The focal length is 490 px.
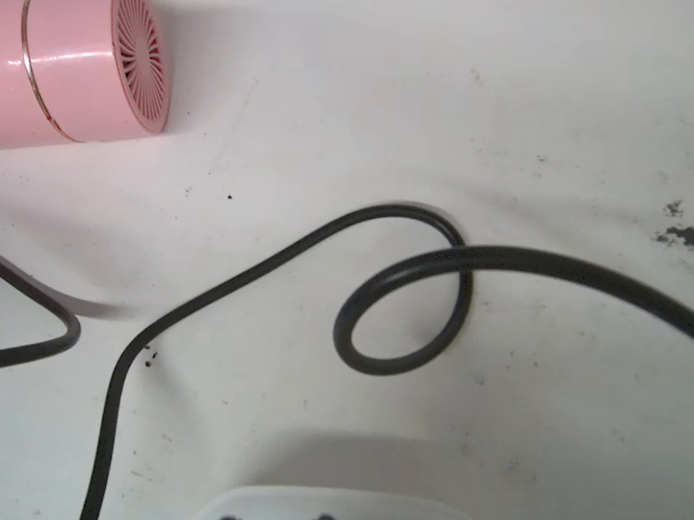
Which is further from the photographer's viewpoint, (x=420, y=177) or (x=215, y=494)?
(x=420, y=177)

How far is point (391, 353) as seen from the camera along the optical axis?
19.1 centimetres

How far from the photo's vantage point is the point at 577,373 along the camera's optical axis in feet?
0.619

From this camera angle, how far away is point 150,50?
229 millimetres

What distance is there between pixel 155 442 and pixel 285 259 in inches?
3.37

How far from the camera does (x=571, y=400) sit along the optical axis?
0.184 metres

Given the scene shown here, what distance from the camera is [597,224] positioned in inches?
8.52

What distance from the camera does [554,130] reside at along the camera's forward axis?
0.783 feet

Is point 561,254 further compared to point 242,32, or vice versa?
point 242,32

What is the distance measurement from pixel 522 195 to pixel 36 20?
0.709ft

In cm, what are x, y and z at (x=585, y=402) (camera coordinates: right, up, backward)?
(8.1, -4.7, -18.4)

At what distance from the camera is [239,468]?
17.2cm

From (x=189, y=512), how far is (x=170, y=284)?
3.38 inches

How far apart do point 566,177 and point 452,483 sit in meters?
0.131

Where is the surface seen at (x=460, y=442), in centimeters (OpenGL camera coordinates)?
(3.8, -5.9, -17.8)

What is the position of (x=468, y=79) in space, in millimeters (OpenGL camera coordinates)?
(58, 83, -254)

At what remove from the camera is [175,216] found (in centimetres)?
22.0

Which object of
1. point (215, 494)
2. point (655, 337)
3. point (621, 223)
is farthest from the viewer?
point (621, 223)

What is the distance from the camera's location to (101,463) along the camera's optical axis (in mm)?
169

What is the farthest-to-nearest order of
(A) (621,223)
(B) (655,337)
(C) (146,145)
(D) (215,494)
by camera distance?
1. (C) (146,145)
2. (A) (621,223)
3. (B) (655,337)
4. (D) (215,494)

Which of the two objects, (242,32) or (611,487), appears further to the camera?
(242,32)

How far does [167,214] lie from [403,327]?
118 millimetres

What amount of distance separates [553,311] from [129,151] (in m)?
0.205
